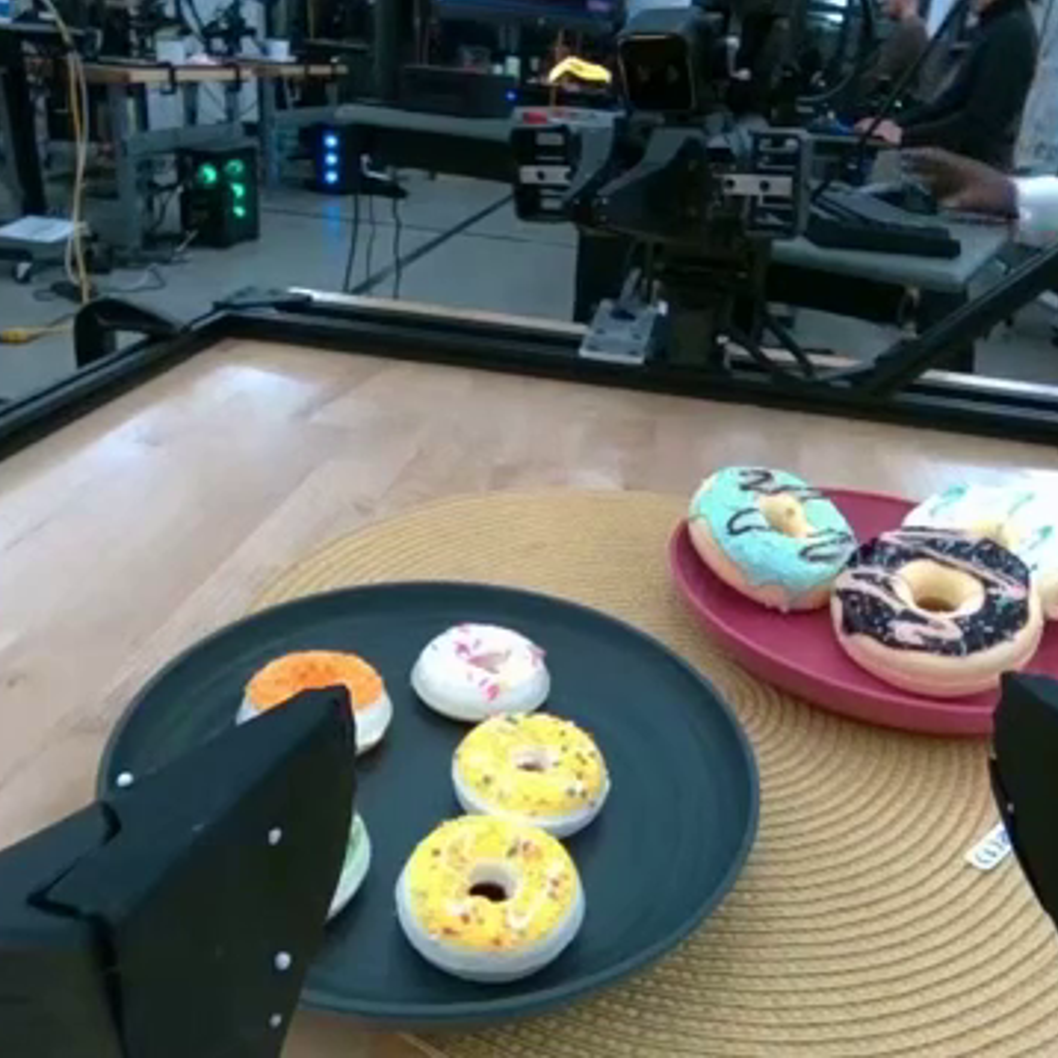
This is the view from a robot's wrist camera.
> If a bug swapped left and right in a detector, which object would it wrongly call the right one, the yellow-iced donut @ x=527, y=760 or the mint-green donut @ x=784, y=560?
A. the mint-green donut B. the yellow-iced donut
B
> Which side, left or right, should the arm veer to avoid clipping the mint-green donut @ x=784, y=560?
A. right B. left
B
